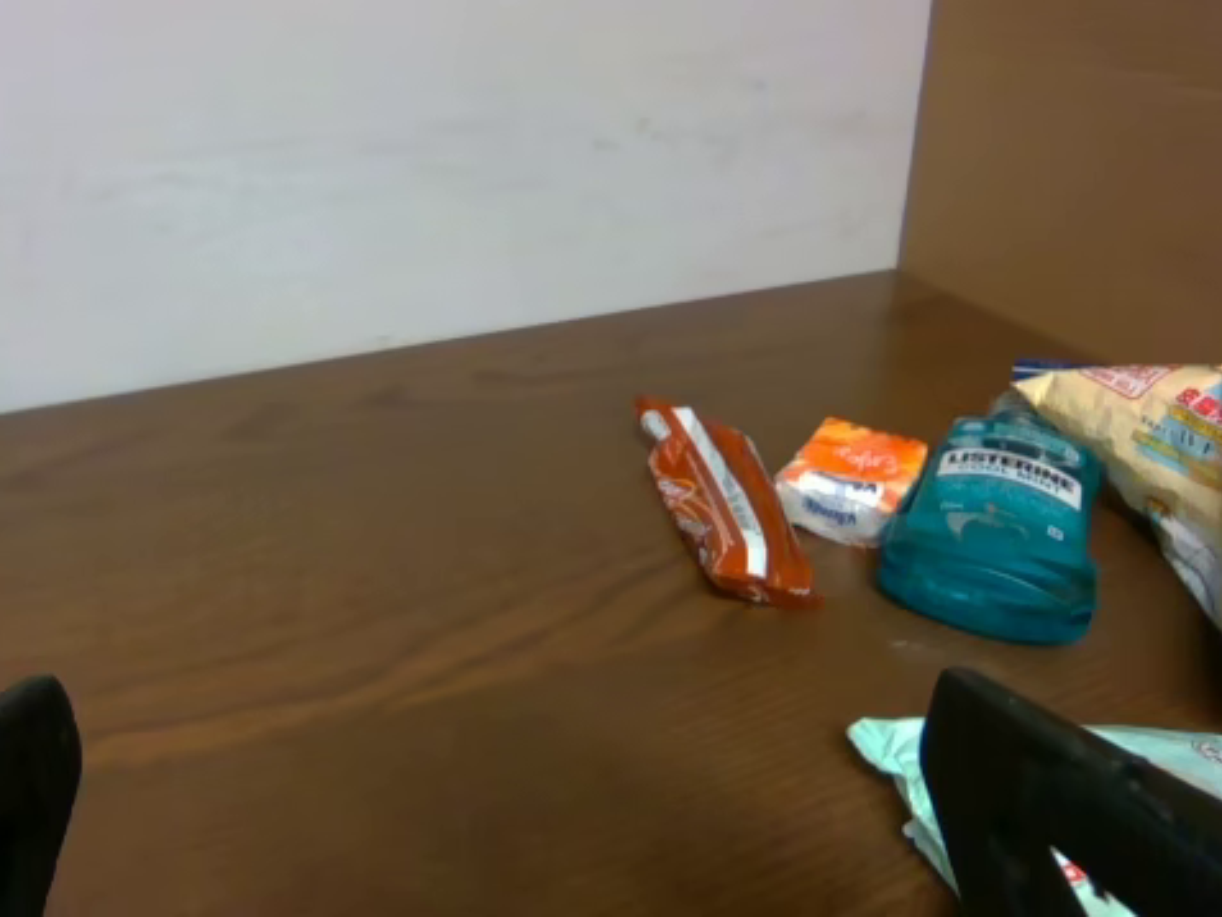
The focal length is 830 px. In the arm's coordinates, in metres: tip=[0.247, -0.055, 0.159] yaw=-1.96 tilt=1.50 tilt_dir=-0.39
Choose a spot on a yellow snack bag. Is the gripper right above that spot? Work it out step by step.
Yellow snack bag: pixel (1195, 472)
Where the gripper would land: below the picture
Error right in the picture ≈ 0.295 m
Error up in the picture ≈ 0.243 m
Picture right, in the arm's axes = (cos(yaw), sin(yaw)) = (cos(-1.96), sin(-1.96)) = (-0.379, -0.925)
Picture up, in the arm's axes = (-sin(yaw), cos(yaw)) = (0.925, -0.379)
Move = error right * picture right + error up * picture up = 0.295 * (-0.379, -0.925) + 0.243 * (0.925, -0.379) = (0.113, -0.365) m
Target = tip + move = (0.247, -0.055) + (0.113, -0.365) = (0.360, -0.420) m
Length of the move = sqrt(0.113^2 + (-0.365)^2) = 0.382 m
Lined up (within 0.02 m)? 0.382 >= 0.02, so no
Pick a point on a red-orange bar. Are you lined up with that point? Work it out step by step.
Red-orange bar: pixel (723, 500)
Where the gripper would land: below the picture
Error right in the picture ≈ 0.098 m
Error up in the picture ≈ 0.272 m
Picture right, in the arm's axes = (cos(yaw), sin(yaw)) = (cos(-1.96), sin(-1.96)) = (-0.379, -0.925)
Picture up, in the arm's axes = (-sin(yaw), cos(yaw)) = (0.925, -0.379)
Move = error right * picture right + error up * picture up = 0.098 * (-0.379, -0.925) + 0.272 * (0.925, -0.379) = (0.214, -0.194) m
Target = tip + move = (0.247, -0.055) + (0.214, -0.194) = (0.461, -0.249) m
Length of the move = sqrt(0.214^2 + (-0.194)^2) = 0.289 m
Lined up (within 0.02 m)? 0.289 >= 0.02, so no
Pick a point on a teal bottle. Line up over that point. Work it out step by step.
Teal bottle: pixel (992, 528)
Where the gripper would land: below the picture
Error right in the picture ≈ 0.195 m
Error up in the picture ≈ 0.217 m
Picture right, in the arm's axes = (cos(yaw), sin(yaw)) = (cos(-1.96), sin(-1.96)) = (-0.379, -0.925)
Picture up, in the arm's axes = (-sin(yaw), cos(yaw)) = (0.925, -0.379)
Move = error right * picture right + error up * picture up = 0.195 * (-0.379, -0.925) + 0.217 * (0.925, -0.379) = (0.127, -0.263) m
Target = tip + move = (0.247, -0.055) + (0.127, -0.263) = (0.374, -0.318) m
Length of the move = sqrt(0.127^2 + (-0.263)^2) = 0.292 m
Already lined up (within 0.02 m)? 0.292 >= 0.02, so no
